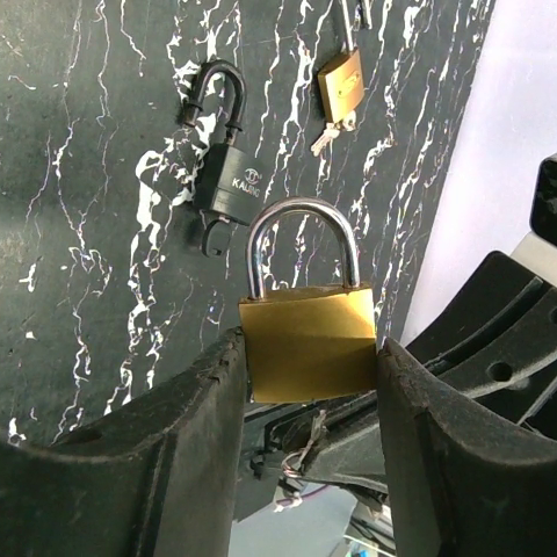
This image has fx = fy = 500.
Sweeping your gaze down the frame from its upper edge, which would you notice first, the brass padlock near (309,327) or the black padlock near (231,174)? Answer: The black padlock
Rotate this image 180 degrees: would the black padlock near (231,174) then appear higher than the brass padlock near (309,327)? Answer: No
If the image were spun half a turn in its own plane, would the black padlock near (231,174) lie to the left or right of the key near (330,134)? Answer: Right
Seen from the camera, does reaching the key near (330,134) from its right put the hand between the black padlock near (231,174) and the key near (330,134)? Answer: No
